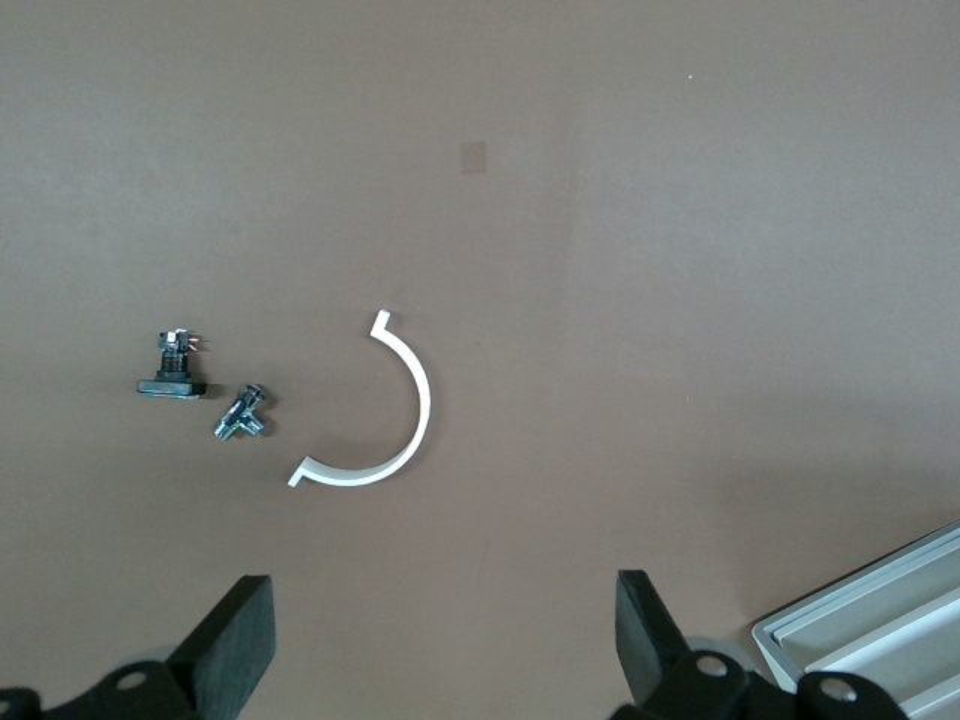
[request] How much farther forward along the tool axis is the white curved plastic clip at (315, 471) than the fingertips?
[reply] about 40.8 cm
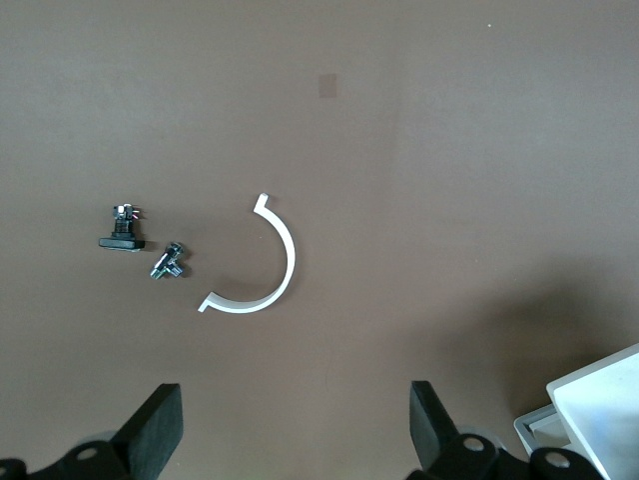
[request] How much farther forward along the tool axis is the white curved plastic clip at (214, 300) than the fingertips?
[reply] about 40.3 cm
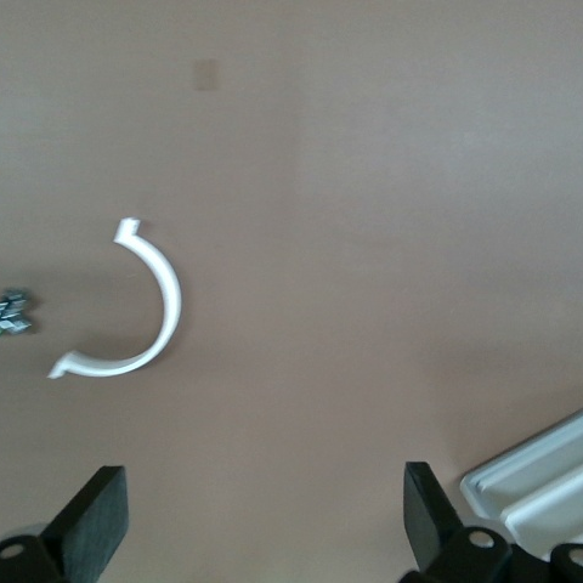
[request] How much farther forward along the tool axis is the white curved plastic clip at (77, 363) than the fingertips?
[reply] about 35.9 cm
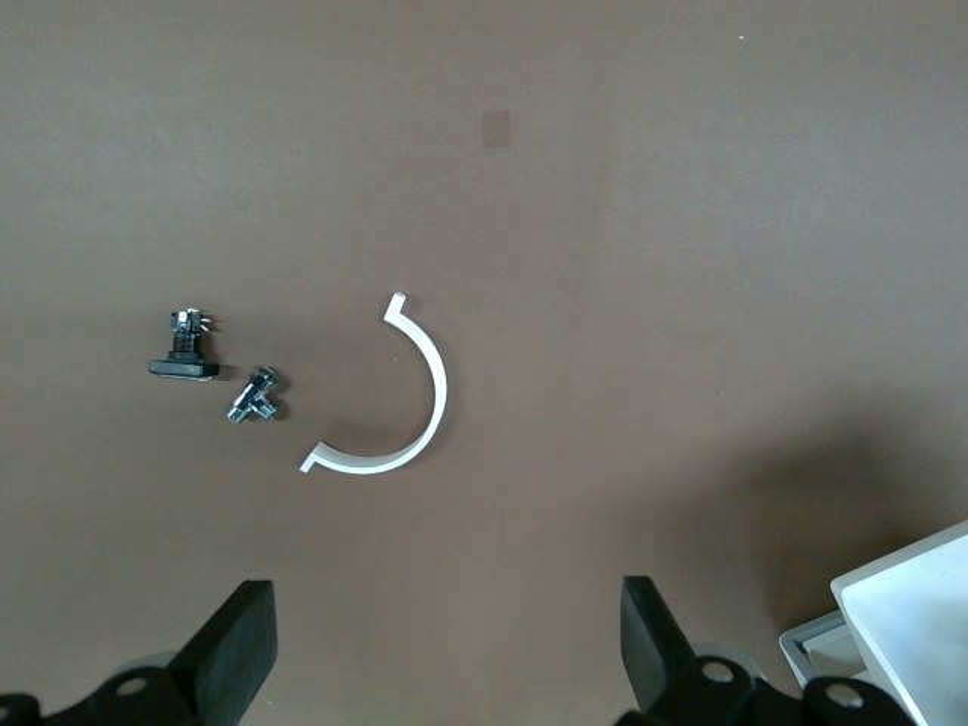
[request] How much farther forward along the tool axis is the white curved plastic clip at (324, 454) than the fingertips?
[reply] about 40.2 cm
